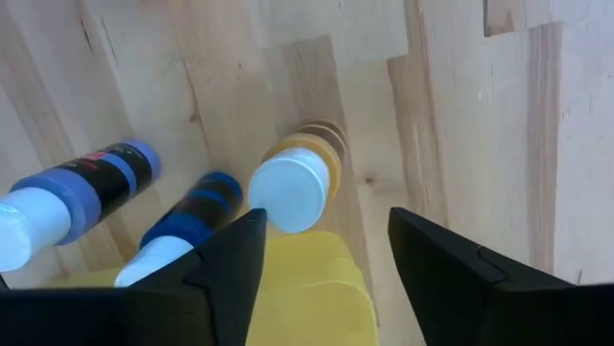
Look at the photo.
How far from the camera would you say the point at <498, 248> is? Around 22.2 cm
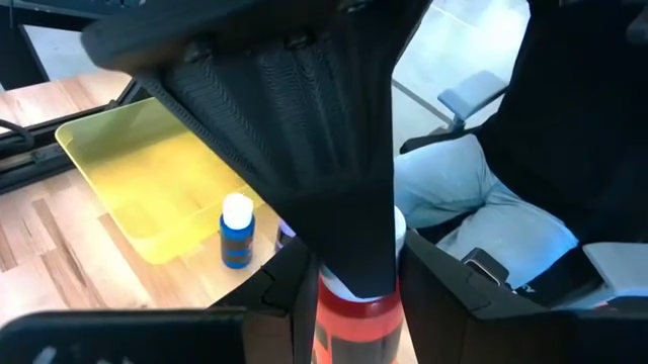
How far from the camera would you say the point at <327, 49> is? Around 5.6 cm
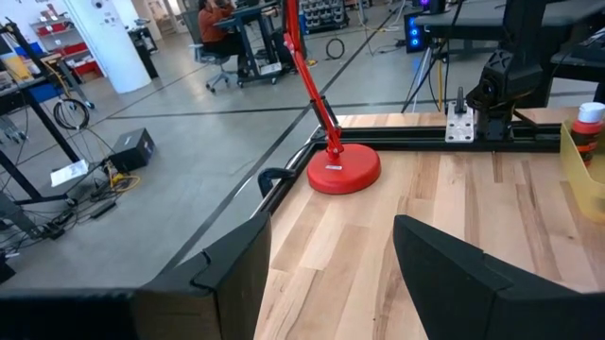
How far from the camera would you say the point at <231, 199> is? Around 213.6 cm
